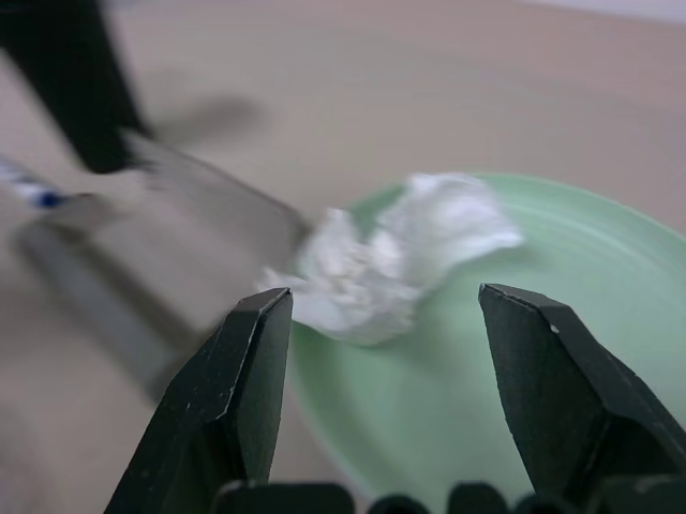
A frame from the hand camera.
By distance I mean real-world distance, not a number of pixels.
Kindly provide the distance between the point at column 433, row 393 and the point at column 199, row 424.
Around 12.8 centimetres
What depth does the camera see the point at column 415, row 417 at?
Around 16.4 centimetres
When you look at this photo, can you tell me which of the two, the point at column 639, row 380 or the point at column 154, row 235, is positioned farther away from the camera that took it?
The point at column 154, row 235
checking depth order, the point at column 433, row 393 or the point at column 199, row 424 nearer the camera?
The point at column 199, row 424
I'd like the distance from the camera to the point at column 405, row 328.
Around 18.6 centimetres
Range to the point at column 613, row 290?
Around 20.8 centimetres
